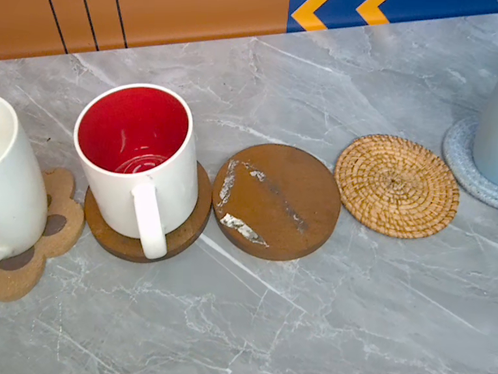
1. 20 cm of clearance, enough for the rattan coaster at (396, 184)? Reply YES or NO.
YES
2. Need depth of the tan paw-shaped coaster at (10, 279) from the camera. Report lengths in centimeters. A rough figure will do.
34 cm, roughly.
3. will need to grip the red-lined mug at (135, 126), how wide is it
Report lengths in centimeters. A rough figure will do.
Close to 8 cm.
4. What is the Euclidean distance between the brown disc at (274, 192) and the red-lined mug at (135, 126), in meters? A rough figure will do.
0.13 m
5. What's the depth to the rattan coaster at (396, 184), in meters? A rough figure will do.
Approximately 0.39 m.
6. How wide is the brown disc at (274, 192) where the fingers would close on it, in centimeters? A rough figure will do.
I'd put it at 11 cm.
